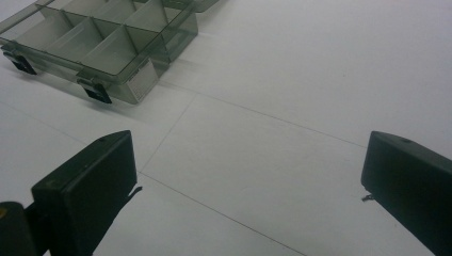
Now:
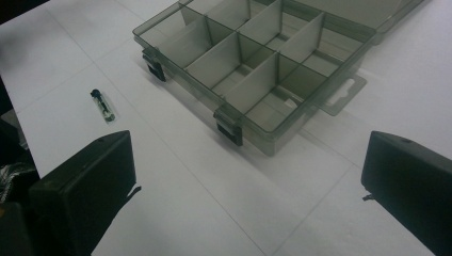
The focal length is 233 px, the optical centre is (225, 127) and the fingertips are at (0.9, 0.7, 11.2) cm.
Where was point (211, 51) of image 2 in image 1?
[68, 33]
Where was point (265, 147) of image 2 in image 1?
[127, 96]
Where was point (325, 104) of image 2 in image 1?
[175, 60]
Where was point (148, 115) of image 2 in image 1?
[22, 105]
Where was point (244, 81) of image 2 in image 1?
[98, 47]
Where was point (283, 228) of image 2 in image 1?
[149, 149]
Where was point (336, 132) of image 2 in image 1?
[185, 76]
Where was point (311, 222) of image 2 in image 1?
[170, 138]
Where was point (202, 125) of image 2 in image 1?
[76, 99]
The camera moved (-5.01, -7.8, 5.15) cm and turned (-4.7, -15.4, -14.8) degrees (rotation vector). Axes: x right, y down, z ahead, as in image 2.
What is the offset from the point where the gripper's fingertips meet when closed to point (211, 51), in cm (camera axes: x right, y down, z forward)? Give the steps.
In image 1: (68, 33)
Lens distortion: small
With the camera's turn undone = (68, 33) rotated by (4.7, 15.4, 14.8) degrees = (170, -4)
Parallax in y = -4 - 51 = -55 px
Pixels from centre = -4 - 127 = -131 px
Depth = (focal length × move down - pixels from centre × move ahead) / parallax = (233 × (-7.8) - (-131) × 5.15) / (-55) = (-1817.4 - (-674.65)) / (-55) = -1142.75 / (-55) = 20.8 cm
Right of the camera = (x - centre x) × depth / focal length = (211 - 225) × 20.8 / 233 = -1.2 cm
Down from the camera = (y - centre y) × depth / focal length = (51 - 127) × 20.8 / 233 = -6.8 cm
From the fingertips = (right, down, depth) - fingertips = (-1.2, -6.8, 20.8) - (0.9, 0.7, 11.2) = (-2.1, -7.5, 9.6) cm
Between the fingers? no
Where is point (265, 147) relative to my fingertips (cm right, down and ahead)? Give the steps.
In image 1: (127, 96)
Lens distortion: small
With the camera's turn undone = (127, 96) rotated by (4.7, 15.4, 14.8) degrees = (206, 64)
Parallax in y = 64 - 147 = -83 px
Pixels from centre = 64 - 127 = -63 px
Depth = (focal length × move down - pixels from centre × move ahead) / parallax = (233 × (-7.8) - (-63) × 5.15) / (-83) = (-1817.4 - (-324.45)) / (-83) = -1492.95 / (-83) = 18.0 cm
Right of the camera = (x - centre x) × depth / focal length = (265 - 225) × 18.0 / 233 = 3.1 cm
Down from the camera = (y - centre y) × depth / focal length = (147 - 127) × 18.0 / 233 = 1.5 cm
From the fingertips = (right, down, depth) - fingertips = (3.1, 1.5, 18.0) - (0.9, 0.7, 11.2) = (2.2, 0.8, 6.8) cm
Between the fingers? no
